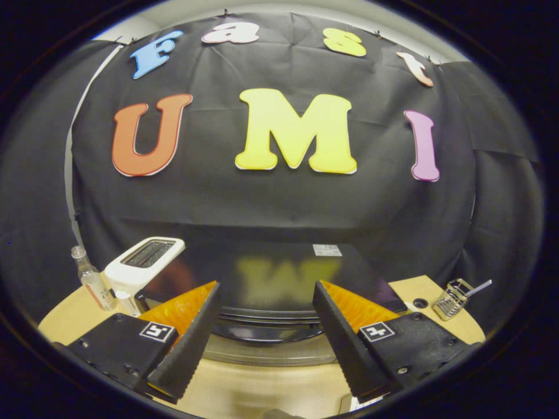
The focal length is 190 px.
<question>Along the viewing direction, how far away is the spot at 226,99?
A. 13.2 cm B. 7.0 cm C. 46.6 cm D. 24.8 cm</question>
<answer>C.</answer>
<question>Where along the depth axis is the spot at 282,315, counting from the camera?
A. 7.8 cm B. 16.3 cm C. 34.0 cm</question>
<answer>B.</answer>
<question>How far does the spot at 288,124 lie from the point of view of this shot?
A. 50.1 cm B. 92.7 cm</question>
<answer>A.</answer>
